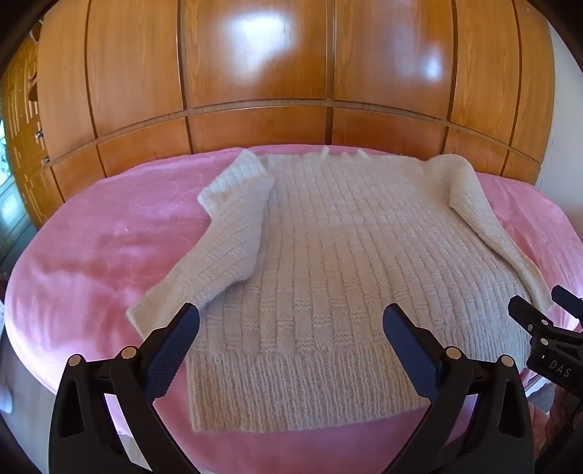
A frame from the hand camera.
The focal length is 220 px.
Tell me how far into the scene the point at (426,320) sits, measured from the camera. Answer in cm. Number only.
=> 18.1
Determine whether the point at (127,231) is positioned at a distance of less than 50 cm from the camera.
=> Yes.
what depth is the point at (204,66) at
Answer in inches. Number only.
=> 15.8
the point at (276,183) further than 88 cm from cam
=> No.
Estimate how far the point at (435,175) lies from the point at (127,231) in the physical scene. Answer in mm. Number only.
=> 627
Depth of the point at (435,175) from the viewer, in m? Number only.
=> 0.382
